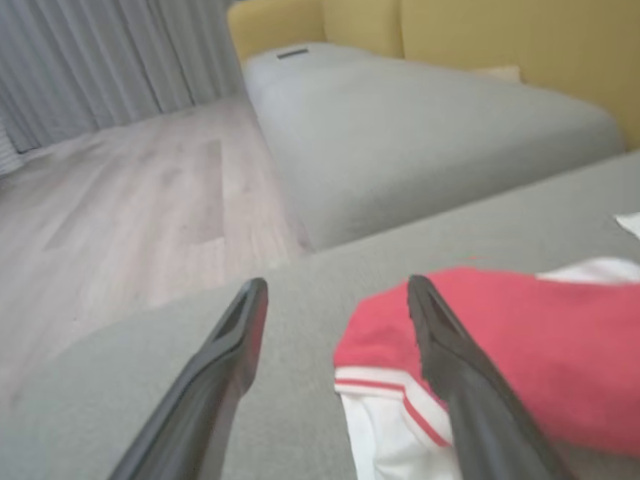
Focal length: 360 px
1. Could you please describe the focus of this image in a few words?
Soft and slightly blurry
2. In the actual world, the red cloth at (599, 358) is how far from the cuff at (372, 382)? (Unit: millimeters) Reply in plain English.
~117 mm
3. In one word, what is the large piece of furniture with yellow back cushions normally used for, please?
Sitting
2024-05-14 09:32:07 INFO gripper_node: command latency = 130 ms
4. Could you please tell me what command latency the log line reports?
The log line reports a command latency of 130 ms.
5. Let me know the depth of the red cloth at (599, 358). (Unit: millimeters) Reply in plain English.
Maybe 153 mm.
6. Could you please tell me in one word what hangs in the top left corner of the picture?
Curtain
